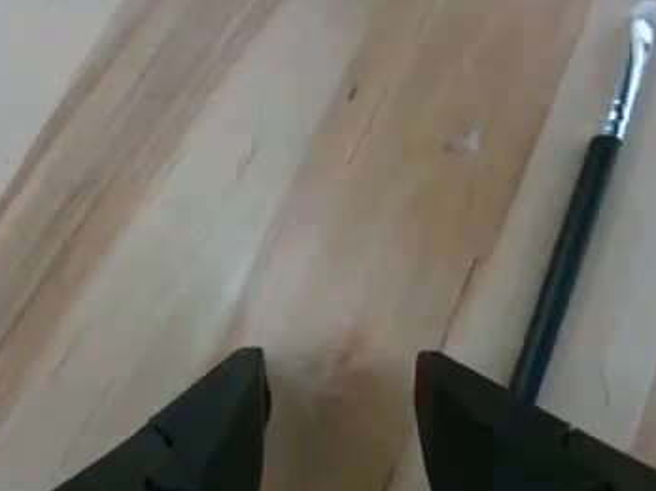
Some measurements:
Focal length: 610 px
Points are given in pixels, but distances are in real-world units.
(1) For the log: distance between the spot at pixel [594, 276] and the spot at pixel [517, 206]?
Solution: Measured point to point, the spot at pixel [594, 276] and the spot at pixel [517, 206] are 2.2 cm apart.
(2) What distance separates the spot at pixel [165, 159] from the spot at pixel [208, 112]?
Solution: The actual distance between the spot at pixel [165, 159] and the spot at pixel [208, 112] is close to 1.2 cm.
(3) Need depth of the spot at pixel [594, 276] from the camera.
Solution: In camera coordinates, the spot at pixel [594, 276] has a depth of 12.9 cm.
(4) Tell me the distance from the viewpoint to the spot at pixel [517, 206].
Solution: Looking through the camera, the spot at pixel [517, 206] is about 12.6 cm away.
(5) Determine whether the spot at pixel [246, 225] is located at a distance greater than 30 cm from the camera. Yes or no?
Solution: No
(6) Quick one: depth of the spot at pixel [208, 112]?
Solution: The spot at pixel [208, 112] is at a depth of 11.2 cm.
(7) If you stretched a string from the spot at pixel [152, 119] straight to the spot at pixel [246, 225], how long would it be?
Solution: distance from the spot at pixel [152, 119] to the spot at pixel [246, 225] is roughly 2.6 cm
